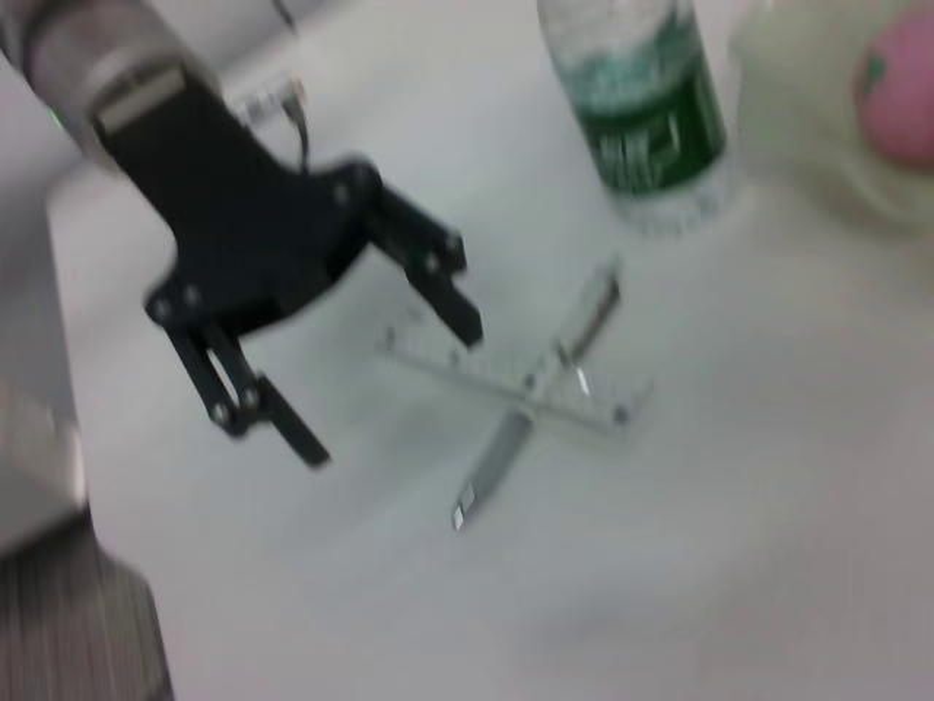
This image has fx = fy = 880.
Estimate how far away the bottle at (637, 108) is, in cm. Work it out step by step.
True size: about 5.6 cm
Endpoints: (580, 124), (713, 89)
Apparent size = sqrt((713 - 580)^2 + (124 - 89)^2) = 138 px
Depth = focal length * true size / apparent size = 880 * 5.6 / 138 = 35.7 cm
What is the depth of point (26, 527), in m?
1.575
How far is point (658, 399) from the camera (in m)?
0.359
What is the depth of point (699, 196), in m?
0.396
